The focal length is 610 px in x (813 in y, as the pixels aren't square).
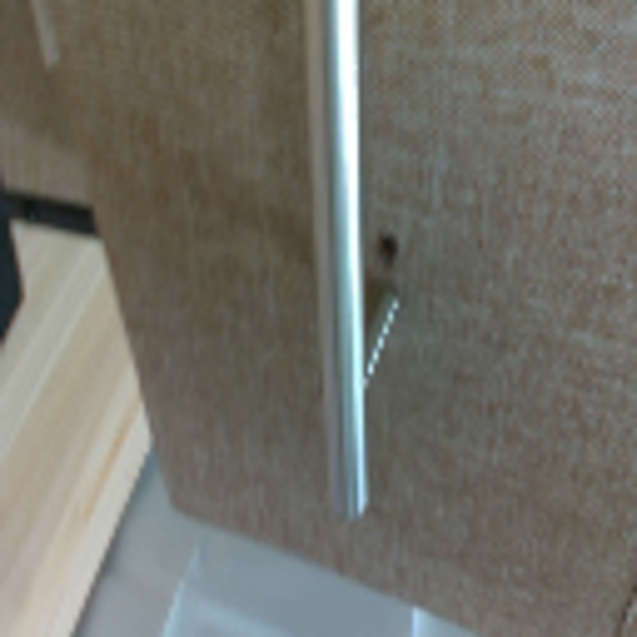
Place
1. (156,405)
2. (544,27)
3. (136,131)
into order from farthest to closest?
(156,405)
(136,131)
(544,27)

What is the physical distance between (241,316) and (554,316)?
98 millimetres

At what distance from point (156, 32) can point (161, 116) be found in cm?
1.9

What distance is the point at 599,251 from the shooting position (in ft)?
0.494

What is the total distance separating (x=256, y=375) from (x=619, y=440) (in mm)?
117

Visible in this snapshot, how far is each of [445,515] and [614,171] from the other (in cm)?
11.5

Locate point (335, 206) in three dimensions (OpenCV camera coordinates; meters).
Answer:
(0.004, -0.018, 0.136)

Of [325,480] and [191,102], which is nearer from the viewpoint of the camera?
[191,102]

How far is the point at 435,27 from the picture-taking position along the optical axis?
0.450 ft

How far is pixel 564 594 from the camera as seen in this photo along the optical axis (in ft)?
0.723

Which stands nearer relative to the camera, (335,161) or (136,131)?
(335,161)

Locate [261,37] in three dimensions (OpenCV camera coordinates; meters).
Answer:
(-0.014, -0.051, 0.152)

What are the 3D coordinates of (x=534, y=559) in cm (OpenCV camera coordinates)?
(7.5, 6.4, 21.7)

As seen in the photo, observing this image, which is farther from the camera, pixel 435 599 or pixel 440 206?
pixel 435 599

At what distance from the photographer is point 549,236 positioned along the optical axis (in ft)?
0.502

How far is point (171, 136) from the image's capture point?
6.96 inches

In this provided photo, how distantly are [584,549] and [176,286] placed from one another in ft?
0.496

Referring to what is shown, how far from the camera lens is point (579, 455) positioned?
0.185 m

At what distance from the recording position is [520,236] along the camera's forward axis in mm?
156

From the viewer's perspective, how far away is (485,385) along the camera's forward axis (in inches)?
7.26

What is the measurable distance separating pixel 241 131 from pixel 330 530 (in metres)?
0.138

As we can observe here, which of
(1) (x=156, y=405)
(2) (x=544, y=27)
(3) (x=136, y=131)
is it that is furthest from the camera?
(1) (x=156, y=405)

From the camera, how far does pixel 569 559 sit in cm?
21.0
